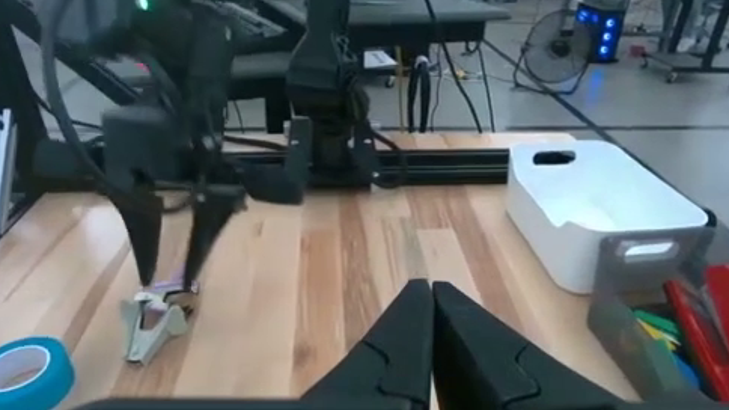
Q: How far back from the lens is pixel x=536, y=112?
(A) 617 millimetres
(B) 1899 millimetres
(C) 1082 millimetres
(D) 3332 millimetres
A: D
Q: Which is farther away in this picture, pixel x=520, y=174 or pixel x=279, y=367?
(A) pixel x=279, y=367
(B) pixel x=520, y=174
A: B
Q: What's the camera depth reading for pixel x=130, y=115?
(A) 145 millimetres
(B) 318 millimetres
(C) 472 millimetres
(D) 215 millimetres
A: B
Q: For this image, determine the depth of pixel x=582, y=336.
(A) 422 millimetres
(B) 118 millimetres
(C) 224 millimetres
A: A
